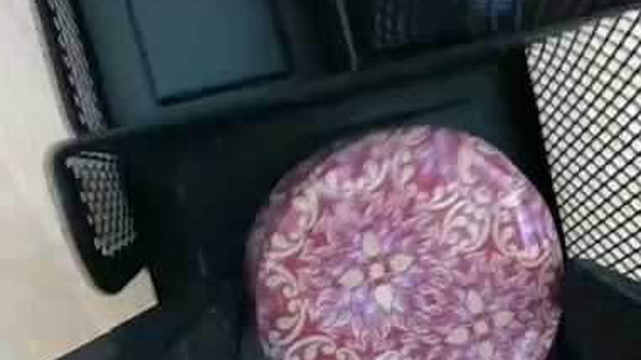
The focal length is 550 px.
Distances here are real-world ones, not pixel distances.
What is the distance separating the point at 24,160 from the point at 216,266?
0.049 meters

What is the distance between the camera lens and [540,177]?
144 millimetres

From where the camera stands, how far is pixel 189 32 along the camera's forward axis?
129mm

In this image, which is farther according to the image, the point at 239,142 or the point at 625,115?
the point at 239,142

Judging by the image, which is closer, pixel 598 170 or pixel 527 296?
pixel 527 296

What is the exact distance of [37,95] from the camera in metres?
0.126

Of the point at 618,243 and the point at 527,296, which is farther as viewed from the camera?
the point at 618,243

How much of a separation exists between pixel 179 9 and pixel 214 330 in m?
0.078

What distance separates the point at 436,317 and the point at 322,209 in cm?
2.9

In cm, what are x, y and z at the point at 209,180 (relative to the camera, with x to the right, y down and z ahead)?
(-2.6, 0.0, 12.9)

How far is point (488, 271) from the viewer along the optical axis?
0.318 ft

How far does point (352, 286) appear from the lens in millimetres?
96

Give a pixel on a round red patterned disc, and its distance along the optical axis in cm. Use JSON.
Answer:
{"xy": [401, 286], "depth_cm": 9.6}

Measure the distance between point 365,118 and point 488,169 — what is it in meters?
0.048

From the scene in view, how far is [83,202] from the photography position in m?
0.085

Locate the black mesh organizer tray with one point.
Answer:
(619, 150)

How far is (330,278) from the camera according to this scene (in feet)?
0.313

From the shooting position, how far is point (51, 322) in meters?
0.129

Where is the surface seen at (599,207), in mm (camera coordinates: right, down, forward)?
(66, 7, 123)
